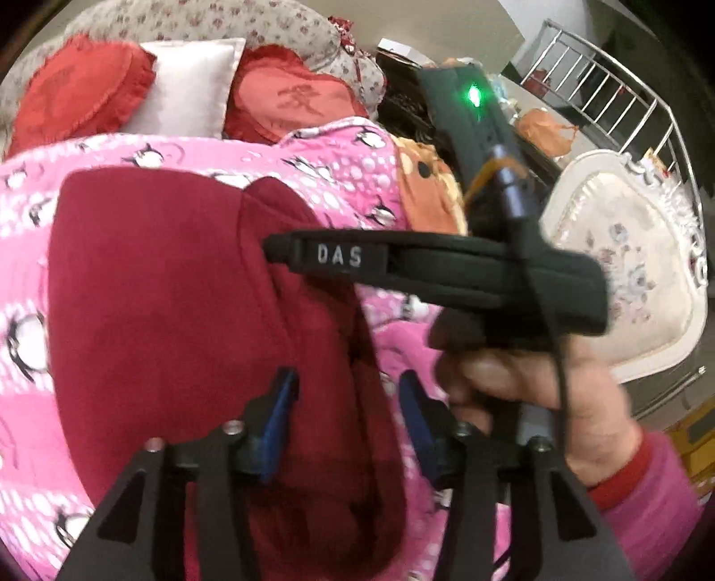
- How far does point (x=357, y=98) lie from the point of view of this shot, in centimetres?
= 67.5
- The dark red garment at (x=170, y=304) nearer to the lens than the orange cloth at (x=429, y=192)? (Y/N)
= Y
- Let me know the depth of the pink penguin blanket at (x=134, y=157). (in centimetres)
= 19.8
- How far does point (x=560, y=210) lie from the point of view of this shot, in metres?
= 0.421
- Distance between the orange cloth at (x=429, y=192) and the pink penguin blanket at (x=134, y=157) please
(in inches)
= 15.7
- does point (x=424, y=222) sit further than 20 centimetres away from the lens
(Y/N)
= Y
